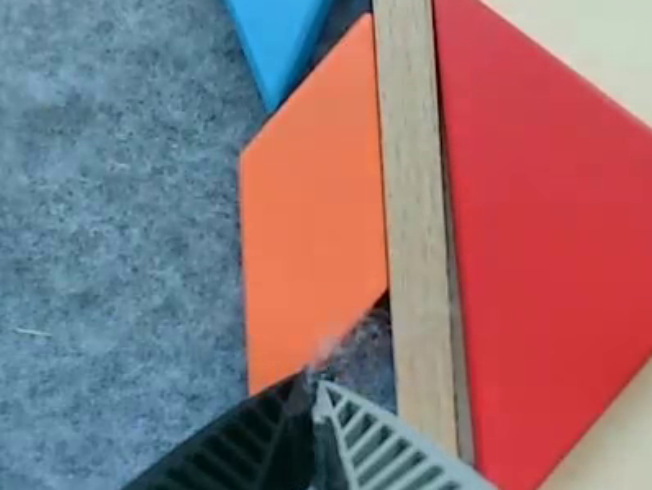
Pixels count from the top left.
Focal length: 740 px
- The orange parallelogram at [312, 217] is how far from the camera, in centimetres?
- about 12.5 cm
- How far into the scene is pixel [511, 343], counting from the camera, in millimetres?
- about 117 mm
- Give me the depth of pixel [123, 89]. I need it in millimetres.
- about 141 mm
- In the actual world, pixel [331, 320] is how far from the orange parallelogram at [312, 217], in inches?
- about 0.7 in
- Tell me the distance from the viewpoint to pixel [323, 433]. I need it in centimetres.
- about 10.8 cm
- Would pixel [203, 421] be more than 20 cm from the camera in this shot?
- no
